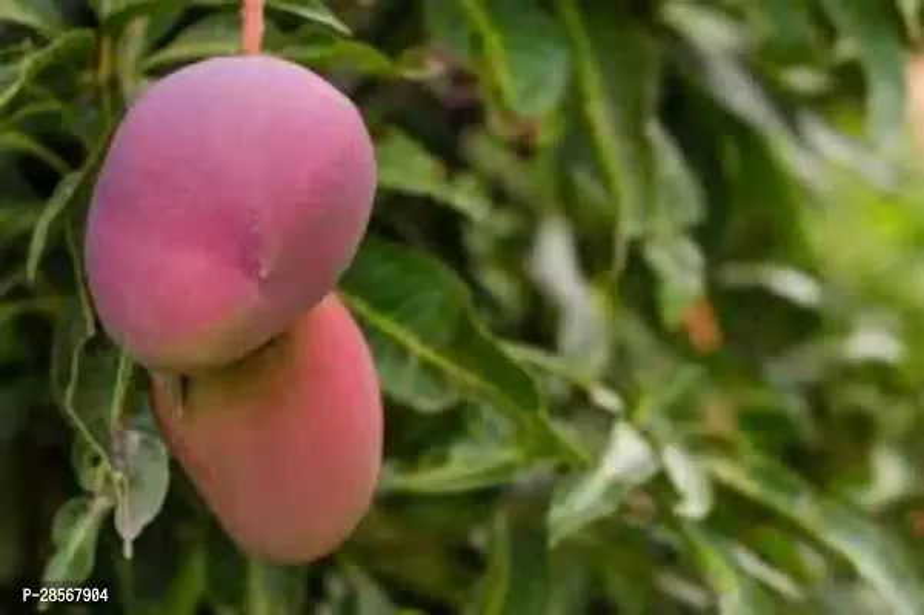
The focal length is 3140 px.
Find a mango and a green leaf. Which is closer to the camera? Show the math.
Mango: at (226, 209), depth ≈ 93.1 cm
Green leaf: at (434, 328), depth ≈ 114.2 cm
Comparison: 93.1 < 114.2
Closer to the camera: mango
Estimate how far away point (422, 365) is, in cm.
114.7
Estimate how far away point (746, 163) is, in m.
1.455
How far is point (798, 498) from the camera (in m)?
1.269
